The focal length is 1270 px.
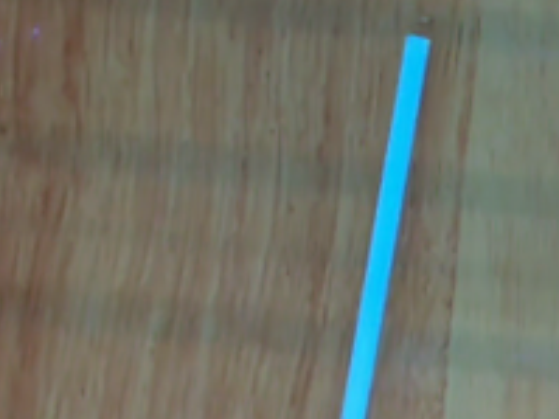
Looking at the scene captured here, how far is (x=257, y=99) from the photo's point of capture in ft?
1.040

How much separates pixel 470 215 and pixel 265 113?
57 millimetres

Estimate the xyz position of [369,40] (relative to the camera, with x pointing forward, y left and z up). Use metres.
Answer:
(0.310, -0.022, 0.041)

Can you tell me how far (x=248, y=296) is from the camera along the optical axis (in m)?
0.322

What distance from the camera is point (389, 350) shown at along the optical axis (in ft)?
1.040

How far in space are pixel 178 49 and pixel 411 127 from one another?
6.1 cm

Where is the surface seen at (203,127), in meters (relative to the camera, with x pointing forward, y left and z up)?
(0.320, 0.019, 0.020)

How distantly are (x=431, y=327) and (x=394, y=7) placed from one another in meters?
0.080

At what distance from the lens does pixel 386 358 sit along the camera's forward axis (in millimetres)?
317

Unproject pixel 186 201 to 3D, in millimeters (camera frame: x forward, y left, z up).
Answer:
(323, 23, 2)

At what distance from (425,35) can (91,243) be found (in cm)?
9.9

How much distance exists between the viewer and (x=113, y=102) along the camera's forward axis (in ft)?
1.062

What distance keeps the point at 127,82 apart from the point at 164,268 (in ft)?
0.155

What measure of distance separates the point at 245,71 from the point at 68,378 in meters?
0.089

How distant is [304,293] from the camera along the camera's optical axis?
32.0 centimetres

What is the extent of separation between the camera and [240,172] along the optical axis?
0.320 m

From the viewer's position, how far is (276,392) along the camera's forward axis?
1.062ft

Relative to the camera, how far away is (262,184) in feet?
1.046
